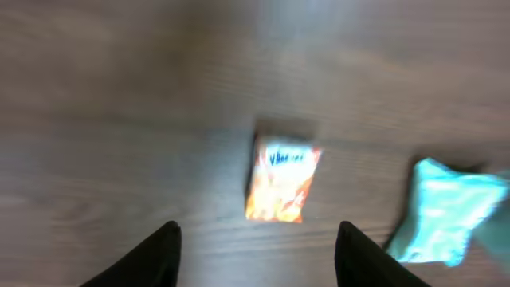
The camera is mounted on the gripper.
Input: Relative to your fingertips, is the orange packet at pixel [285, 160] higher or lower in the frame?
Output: The orange packet at pixel [285, 160] is higher in the frame.
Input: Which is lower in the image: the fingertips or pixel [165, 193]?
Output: In the image, the fingertips appear lower than pixel [165, 193].
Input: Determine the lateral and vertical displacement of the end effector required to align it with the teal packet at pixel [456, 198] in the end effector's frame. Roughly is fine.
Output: The alignment correction needed for the teal packet at pixel [456, 198] in the end effector's frame is 0.20 m right and 0.09 m down.
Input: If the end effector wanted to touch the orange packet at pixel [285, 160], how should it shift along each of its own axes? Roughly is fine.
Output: Go 0.03 m right, 0.04 m down and 0.12 m forward.
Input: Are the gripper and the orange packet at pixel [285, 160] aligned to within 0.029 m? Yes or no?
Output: no
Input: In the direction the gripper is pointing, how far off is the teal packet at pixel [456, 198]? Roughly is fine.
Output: Looks like 0.13 m.
